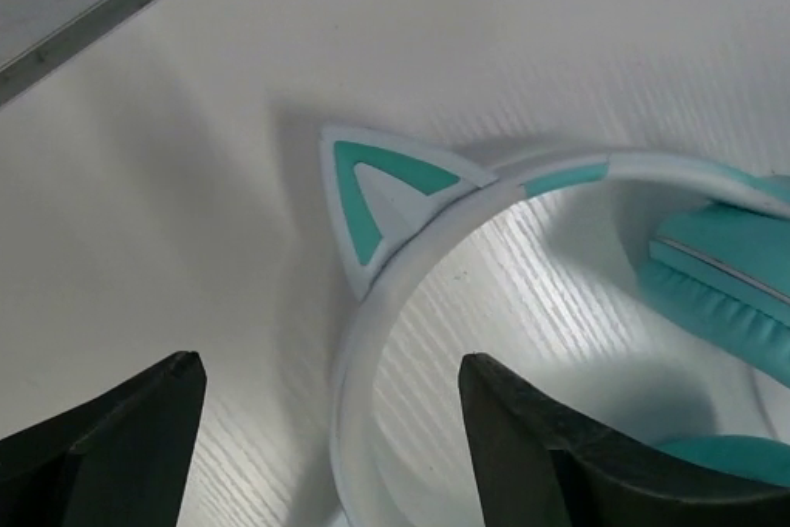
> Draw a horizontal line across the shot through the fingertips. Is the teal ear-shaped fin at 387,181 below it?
No.
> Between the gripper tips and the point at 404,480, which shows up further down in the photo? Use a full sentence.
In the photo, the point at 404,480 appears further down.
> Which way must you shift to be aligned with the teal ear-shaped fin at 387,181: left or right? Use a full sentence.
From the hand's current position, the teal ear-shaped fin at 387,181 is to the right.
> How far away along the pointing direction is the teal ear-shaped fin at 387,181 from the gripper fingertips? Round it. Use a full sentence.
Only counting the approach direction, the teal ear-shaped fin at 387,181 is forward of the fingertip plane by 5 centimetres.
